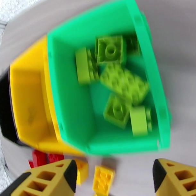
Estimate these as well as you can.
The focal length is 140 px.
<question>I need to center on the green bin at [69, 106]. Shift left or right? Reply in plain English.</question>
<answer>With respect to the fingers, the green bin at [69, 106] is located on the left.</answer>
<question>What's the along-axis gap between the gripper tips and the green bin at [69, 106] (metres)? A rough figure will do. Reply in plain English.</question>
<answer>The forward distance from the fingertips along the approach axis to the green bin at [69, 106] is 0.08 m.</answer>
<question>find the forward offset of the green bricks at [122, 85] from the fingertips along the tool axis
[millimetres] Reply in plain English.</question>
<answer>The forward distance from the fingertips along the approach axis to the green bricks at [122, 85] is 105 mm.</answer>
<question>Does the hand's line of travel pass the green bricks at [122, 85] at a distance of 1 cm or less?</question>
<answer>no</answer>
